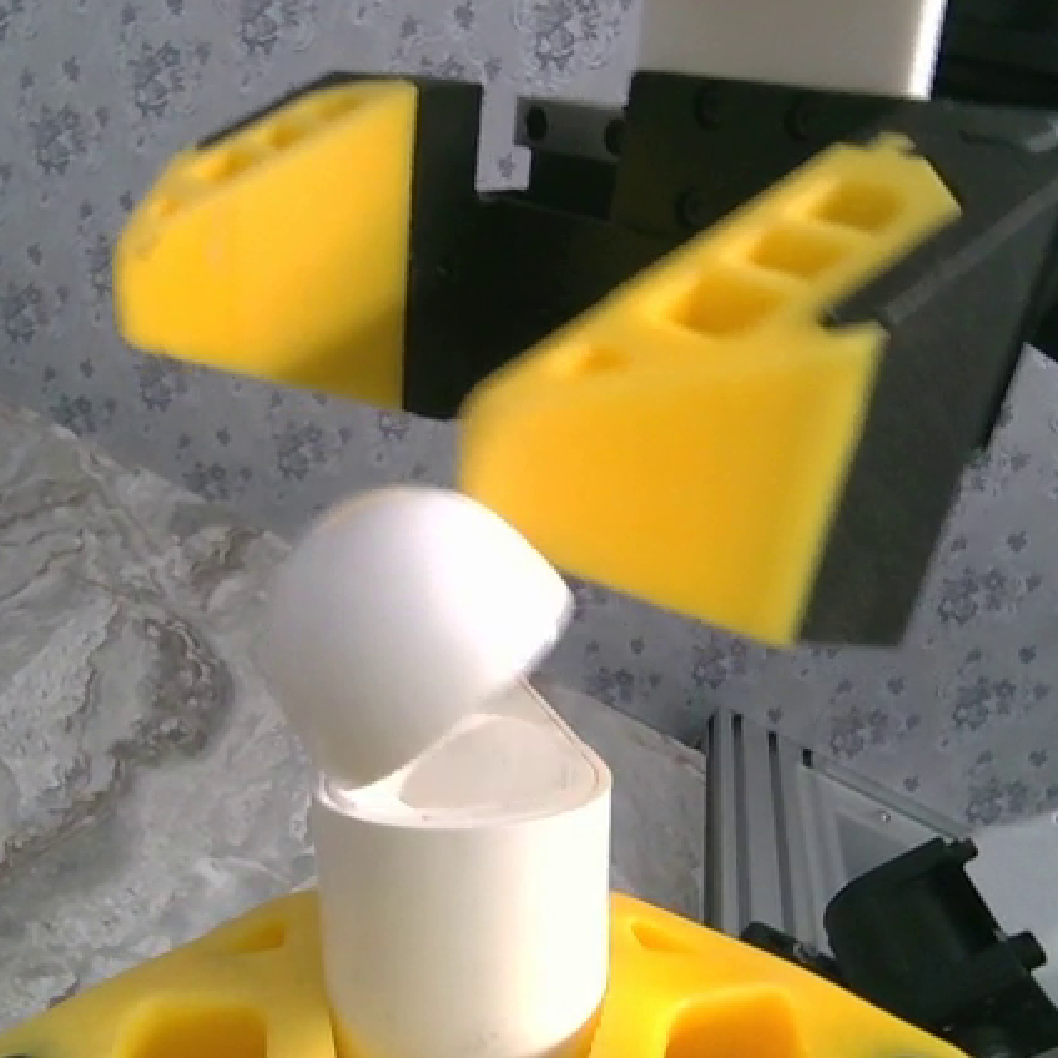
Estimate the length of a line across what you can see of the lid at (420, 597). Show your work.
Actual size ≈ 2.0 cm
Endpoints: (279, 703), (513, 529)
Apparent size = sqrt((513 - 279)^2 + (703 - 529)^2) = 292 px
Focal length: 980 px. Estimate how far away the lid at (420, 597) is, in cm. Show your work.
Distance from the camera = focal length * actual size / apparent size = 980 * 2.0 / 292 = 6.7 cm
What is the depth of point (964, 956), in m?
0.373
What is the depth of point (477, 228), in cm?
18.7
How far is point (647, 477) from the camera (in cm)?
9.5
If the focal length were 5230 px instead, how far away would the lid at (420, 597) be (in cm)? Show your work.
Distance from the camera = focal length * actual size / apparent size = 5230 * 2.0 / 292 = 35.8 cm
